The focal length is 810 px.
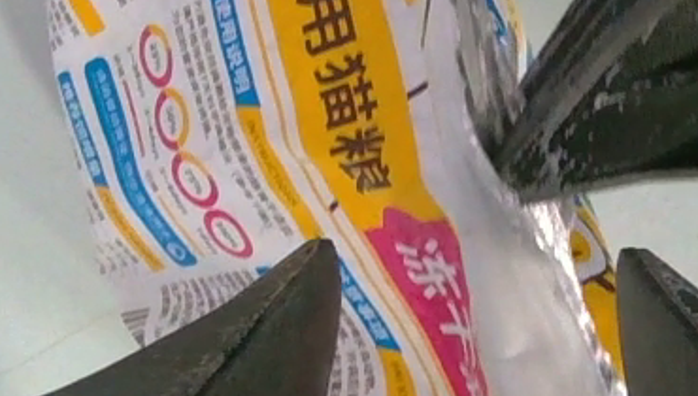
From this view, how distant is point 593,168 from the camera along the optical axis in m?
0.143

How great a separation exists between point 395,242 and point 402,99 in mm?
35

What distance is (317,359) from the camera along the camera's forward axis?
13.4cm

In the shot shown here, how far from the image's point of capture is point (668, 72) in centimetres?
12.8

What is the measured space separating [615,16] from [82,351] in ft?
1.138

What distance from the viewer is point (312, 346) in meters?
0.129

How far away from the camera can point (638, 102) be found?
133 mm

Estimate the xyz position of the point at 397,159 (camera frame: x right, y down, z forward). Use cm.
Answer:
(1.1, -0.9, 17.8)

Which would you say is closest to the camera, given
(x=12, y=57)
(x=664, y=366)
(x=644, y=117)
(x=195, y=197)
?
(x=664, y=366)

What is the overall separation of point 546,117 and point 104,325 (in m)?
0.320

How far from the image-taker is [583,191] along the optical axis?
147 mm

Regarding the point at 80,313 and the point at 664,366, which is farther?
the point at 80,313

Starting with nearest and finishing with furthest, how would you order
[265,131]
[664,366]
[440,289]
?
1. [664,366]
2. [440,289]
3. [265,131]

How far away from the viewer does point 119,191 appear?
273 mm

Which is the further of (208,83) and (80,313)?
(80,313)

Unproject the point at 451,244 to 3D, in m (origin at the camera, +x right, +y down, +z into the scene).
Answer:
(0.023, 0.010, 0.173)

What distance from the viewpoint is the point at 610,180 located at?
14.4 centimetres

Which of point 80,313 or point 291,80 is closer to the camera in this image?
point 291,80

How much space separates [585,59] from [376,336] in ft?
0.340

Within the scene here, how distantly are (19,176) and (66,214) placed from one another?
27 millimetres

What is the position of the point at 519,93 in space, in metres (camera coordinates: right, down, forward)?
(0.032, -0.019, 0.147)

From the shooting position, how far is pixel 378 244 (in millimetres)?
193

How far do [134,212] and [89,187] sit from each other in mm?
27
